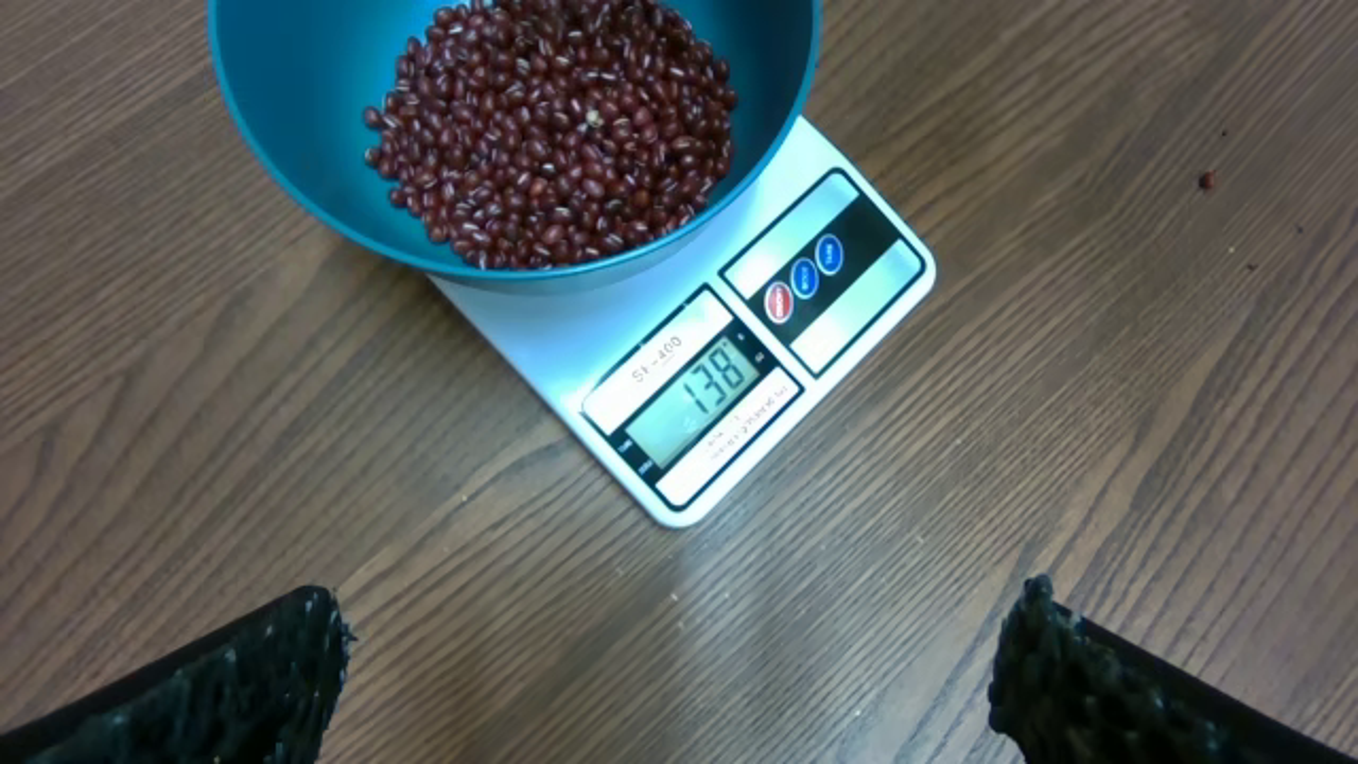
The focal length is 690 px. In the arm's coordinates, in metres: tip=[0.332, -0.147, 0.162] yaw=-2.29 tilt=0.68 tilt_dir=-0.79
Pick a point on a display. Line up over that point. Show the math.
Display: pixel (705, 391)
Where the gripper would land: (655, 572)
Error right in the image ≈ 0.017 m
Error up in the image ≈ 0.067 m
Image right, in the arm's axes = (cos(yaw), sin(yaw)) = (cos(-2.29), sin(-2.29)) = (-0.659, -0.752)
Image up, in the arm's axes = (-sin(yaw), cos(yaw)) = (0.752, -0.659)
Move = error right * image right + error up * image up = 0.017 * (-0.659, -0.752) + 0.067 * (0.752, -0.659) = (0.039, -0.057) m
New position = tip + move = (0.332, -0.147) + (0.039, -0.057) = (0.371, -0.204) m
Length of the move = sqrt(0.039^2 + (-0.057)^2) = 0.069 m
Already lined up (within 0.02 m)? 0.069 >= 0.02, so no
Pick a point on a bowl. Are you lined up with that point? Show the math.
Bowl: pixel (304, 51)
Where the gripper would land: (655, 572)
Error right in the image ≈ -0.113 m
Error up in the image ≈ 0.160 m
Image right, in the arm's axes = (cos(yaw), sin(yaw)) = (cos(-2.29), sin(-2.29)) = (-0.659, -0.752)
Image up, in the arm's axes = (-sin(yaw), cos(yaw)) = (0.752, -0.659)
Move = error right * image right + error up * image up = -0.113 * (-0.659, -0.752) + 0.160 * (0.752, -0.659) = (0.195, -0.020) m
New position = tip + move = (0.332, -0.147) + (0.195, -0.020) = (0.527, -0.167) m
Length of the move = sqrt(0.195^2 + (-0.020)^2) = 0.196 m
Lined up (within 0.02 m)? 0.196 >= 0.02, so no
